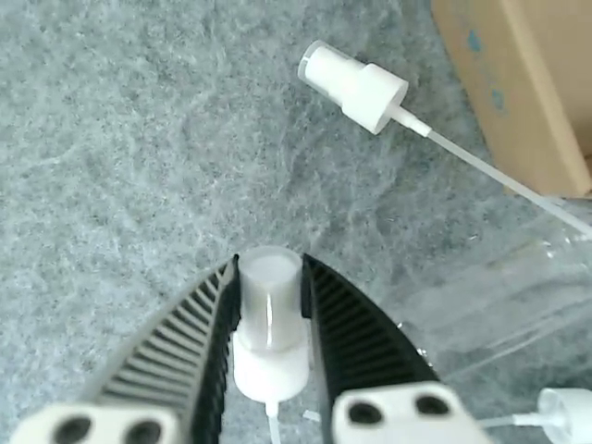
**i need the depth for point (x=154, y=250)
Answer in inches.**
7.2 in

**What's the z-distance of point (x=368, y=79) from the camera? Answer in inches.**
6.2 in

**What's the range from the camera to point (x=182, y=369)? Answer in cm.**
8.7 cm

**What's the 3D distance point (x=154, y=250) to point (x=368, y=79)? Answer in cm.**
11.3 cm

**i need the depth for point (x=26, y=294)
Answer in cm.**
18.8 cm

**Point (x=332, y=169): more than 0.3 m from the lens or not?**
No

